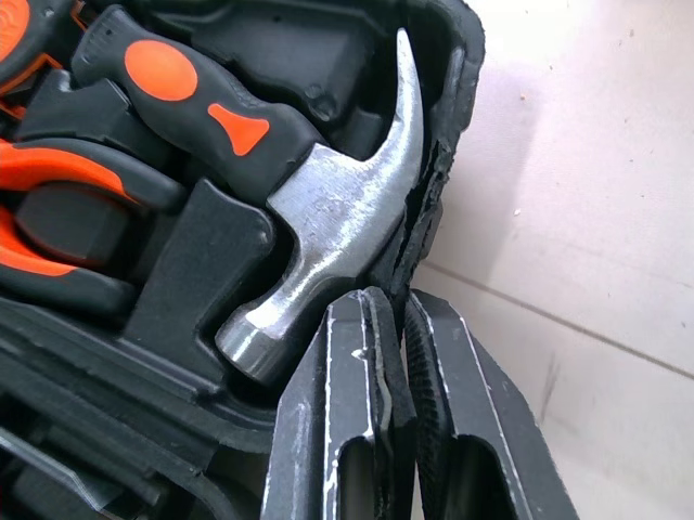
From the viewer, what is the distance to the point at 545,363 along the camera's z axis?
11.6 cm

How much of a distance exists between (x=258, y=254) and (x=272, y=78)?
0.049 meters

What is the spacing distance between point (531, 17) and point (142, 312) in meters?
0.159

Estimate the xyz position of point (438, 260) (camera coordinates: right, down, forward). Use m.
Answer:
(0.030, -0.001, 0.131)

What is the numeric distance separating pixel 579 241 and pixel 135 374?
4.95 inches

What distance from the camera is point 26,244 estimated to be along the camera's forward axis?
0.390 feet

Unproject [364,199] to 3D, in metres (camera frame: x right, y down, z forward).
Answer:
(0.006, -0.015, 0.099)

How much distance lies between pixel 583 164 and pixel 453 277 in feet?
0.179

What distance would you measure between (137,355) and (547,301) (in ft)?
0.360

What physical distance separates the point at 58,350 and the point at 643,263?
15.8cm

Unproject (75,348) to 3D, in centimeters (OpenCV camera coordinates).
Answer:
(-6.6, 2.1, 10.5)

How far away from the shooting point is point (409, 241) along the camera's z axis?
0.333 feet

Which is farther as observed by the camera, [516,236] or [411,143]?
[516,236]

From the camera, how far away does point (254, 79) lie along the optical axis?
0.381 ft

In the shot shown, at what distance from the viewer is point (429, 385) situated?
6.8 cm

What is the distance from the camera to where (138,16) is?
0.127m

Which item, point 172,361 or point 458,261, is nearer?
point 172,361

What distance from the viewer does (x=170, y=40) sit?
115 mm

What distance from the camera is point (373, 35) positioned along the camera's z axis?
0.374 ft

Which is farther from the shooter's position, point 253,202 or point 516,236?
point 516,236

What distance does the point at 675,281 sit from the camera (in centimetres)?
11.5
